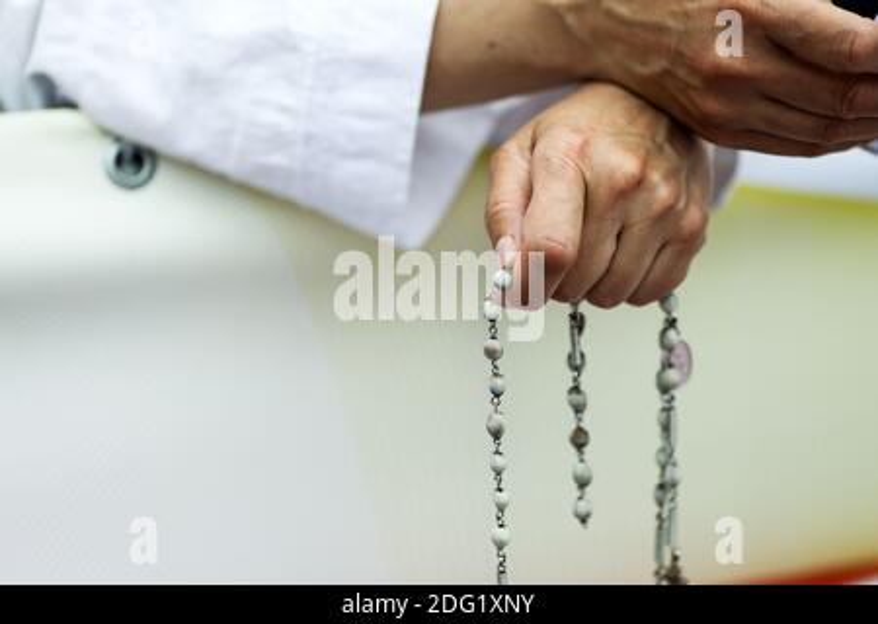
How far away does the rosary sit from the point where this was shot in centimetres?
=> 89.9 cm
Judging by the image, how wide do you think the rosary is in centimetres?
=> 9.1 cm
